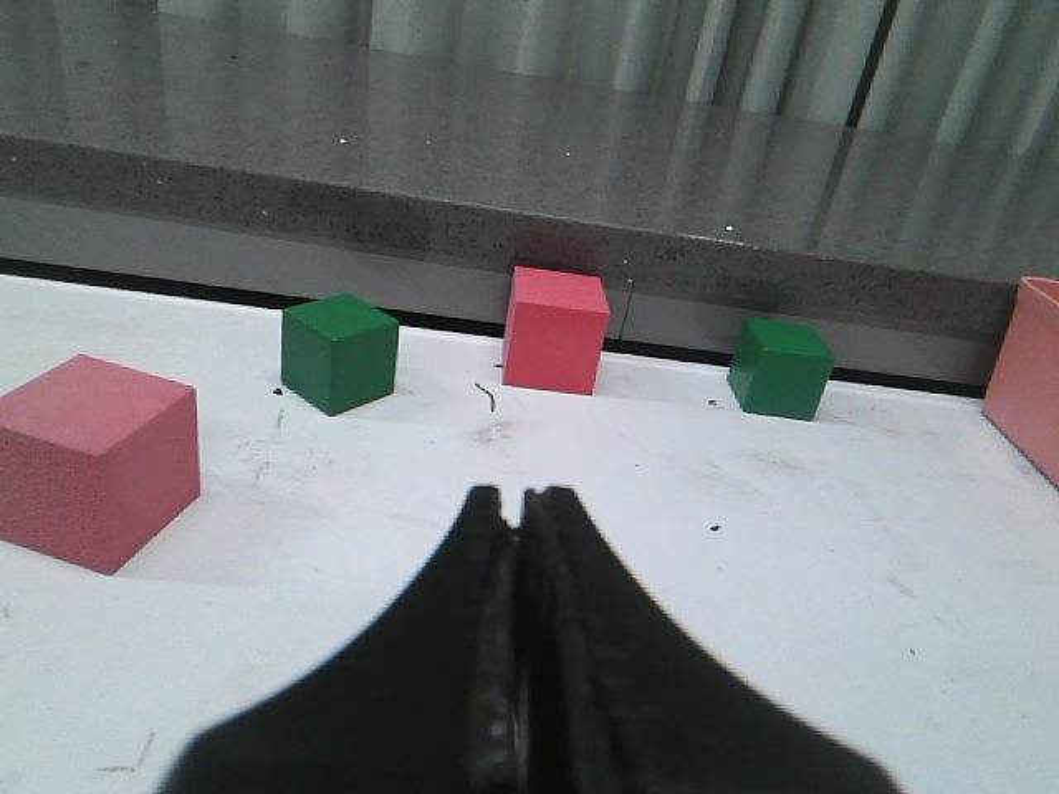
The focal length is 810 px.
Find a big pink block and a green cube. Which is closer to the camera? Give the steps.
Big pink block: pixel (91, 459), depth ≈ 30.5 cm
Green cube: pixel (340, 351), depth ≈ 44.3 cm
Comparison: 30.5 < 44.3
Closer: big pink block
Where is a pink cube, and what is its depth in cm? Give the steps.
Pixel: (555, 328)
Edge pixels: (547, 389), (564, 271)
Apparent span = √((564 - 547)² + (389 - 271)²) = 119 px
True span ≈ 8.0 cm
Depth = focal length · true span / apparent span = 810 · 8.0 / 119 = 54.5 cm
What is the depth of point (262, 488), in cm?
39.3
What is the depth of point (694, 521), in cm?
42.6
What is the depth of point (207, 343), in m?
0.510
